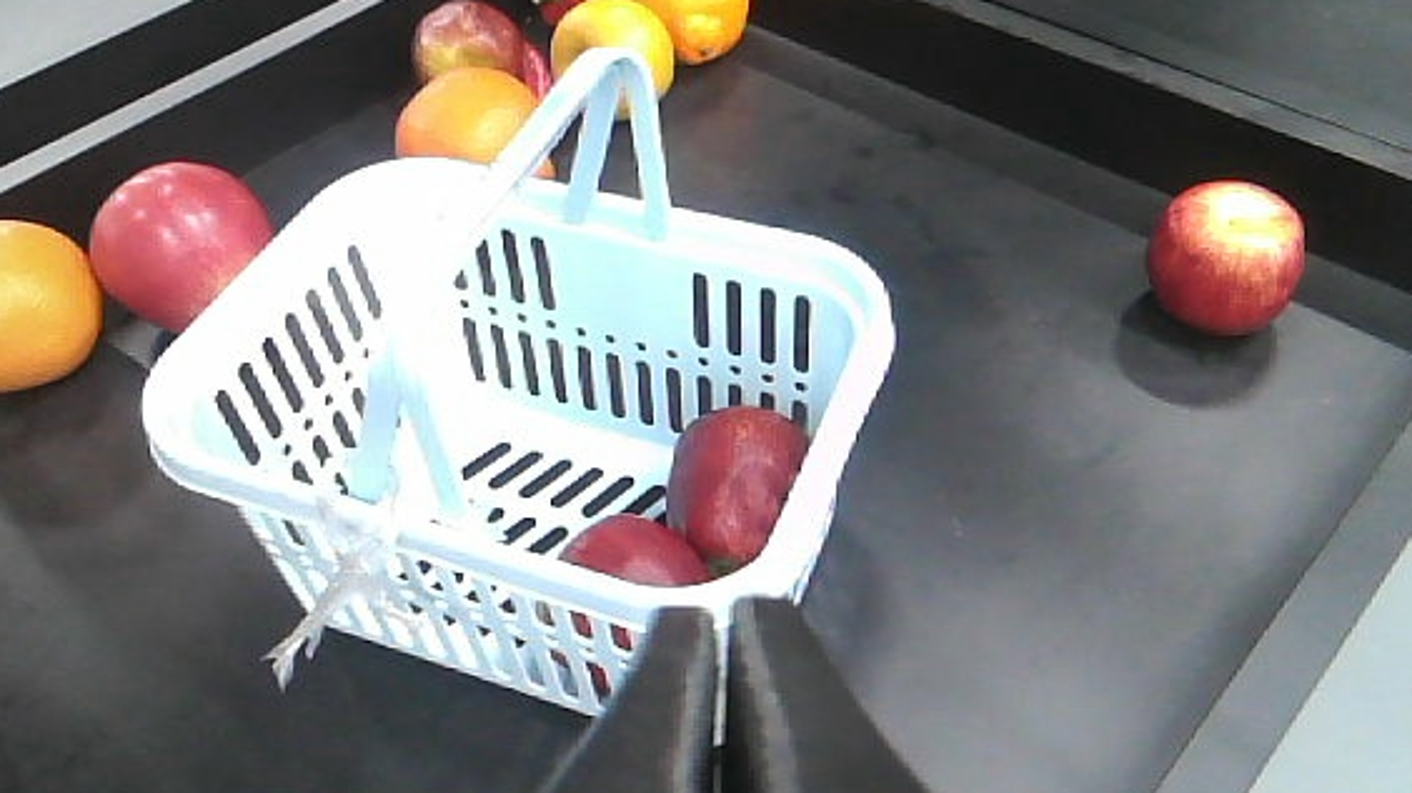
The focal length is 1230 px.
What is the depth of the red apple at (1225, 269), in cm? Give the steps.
Physical size ≈ 8.1 cm
Endpoints: (1225, 181), (1225, 333)
Size in pixels = 333 - 181 = 152 px
Distance = focal length × physical size / size in pixels = 1230 × 8.1 / 152 = 65.5 cm
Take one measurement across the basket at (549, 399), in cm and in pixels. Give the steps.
Physical size ≈ 26.1 cm
Endpoints: (272, 555), (829, 243)
Size in pixels = √((829 - 272)² + (555 - 243)²) = 638 px
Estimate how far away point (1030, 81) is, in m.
0.805
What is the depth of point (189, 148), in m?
0.794
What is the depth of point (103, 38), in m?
0.828
